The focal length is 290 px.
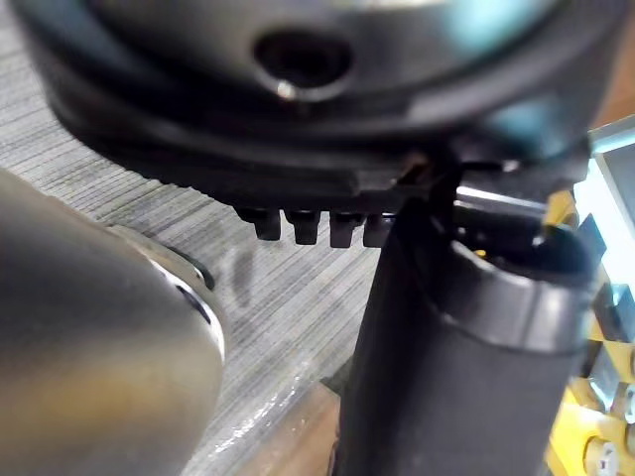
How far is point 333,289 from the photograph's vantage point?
676mm

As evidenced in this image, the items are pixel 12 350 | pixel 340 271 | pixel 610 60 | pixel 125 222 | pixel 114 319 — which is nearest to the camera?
pixel 610 60

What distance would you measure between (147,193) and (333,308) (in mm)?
433

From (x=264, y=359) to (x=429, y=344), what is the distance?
61.0 cm

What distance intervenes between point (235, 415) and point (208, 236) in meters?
0.350

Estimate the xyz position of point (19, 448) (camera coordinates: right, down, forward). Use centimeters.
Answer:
(-9.0, 5.6, 8.1)

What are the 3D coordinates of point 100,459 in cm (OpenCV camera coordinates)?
(-8.8, 7.8, 11.1)

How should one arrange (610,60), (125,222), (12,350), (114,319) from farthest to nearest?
(125,222), (114,319), (12,350), (610,60)

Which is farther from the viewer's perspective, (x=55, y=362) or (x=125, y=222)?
(x=125, y=222)

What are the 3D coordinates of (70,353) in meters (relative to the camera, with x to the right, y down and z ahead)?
(-0.086, 0.033, 0.097)

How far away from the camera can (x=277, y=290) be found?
61.7cm

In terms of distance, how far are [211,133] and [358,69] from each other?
26 millimetres

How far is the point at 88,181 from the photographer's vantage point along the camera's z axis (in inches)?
19.61

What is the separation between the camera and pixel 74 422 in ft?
0.314

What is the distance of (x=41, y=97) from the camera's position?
18.90 inches

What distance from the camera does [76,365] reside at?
0.098 metres

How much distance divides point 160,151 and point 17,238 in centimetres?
8.4

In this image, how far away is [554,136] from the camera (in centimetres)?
4.7

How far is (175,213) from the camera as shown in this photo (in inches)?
21.38

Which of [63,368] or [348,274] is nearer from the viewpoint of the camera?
[63,368]

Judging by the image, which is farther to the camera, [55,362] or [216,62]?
[55,362]

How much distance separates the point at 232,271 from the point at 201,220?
0.112 metres

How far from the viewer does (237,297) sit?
0.582 meters
